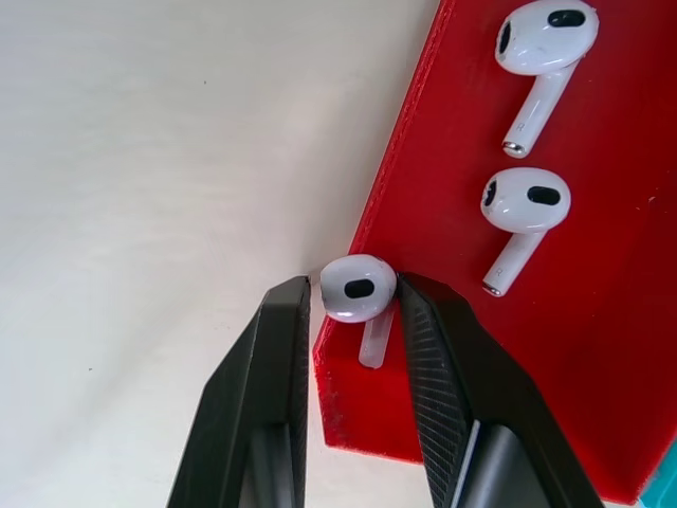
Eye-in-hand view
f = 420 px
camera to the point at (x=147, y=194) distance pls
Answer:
Roughly 10 cm from the viewpoint.
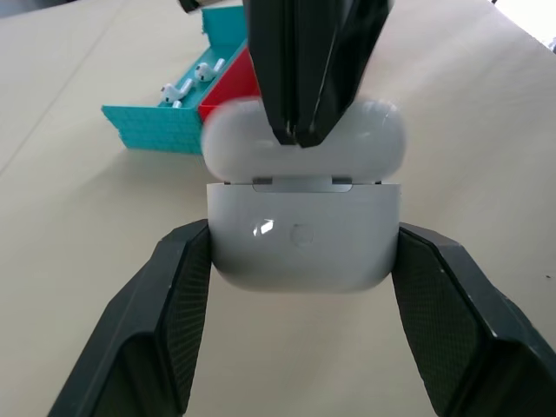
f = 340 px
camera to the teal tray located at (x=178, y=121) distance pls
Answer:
Roughly 24 cm from the viewpoint.
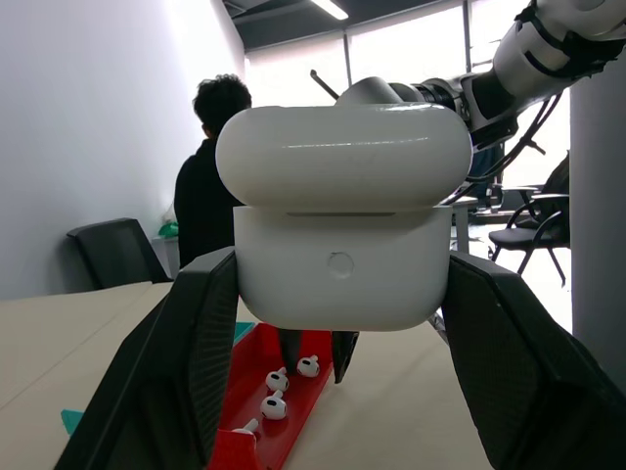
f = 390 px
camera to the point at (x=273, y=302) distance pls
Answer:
Roughly 9 cm from the viewpoint.
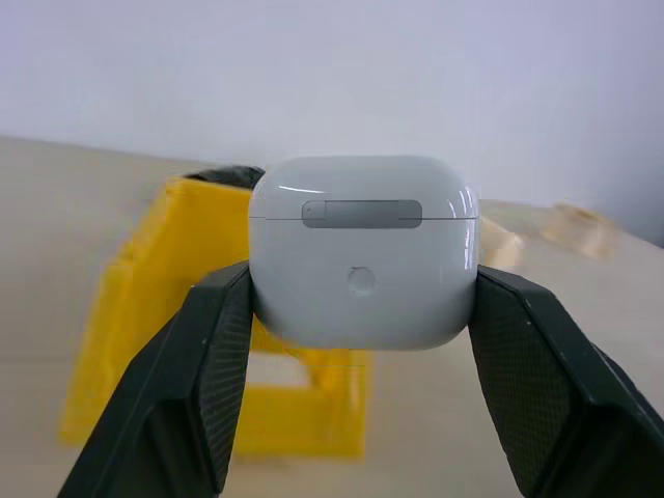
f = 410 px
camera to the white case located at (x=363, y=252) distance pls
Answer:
Roughly 9 cm from the viewpoint.
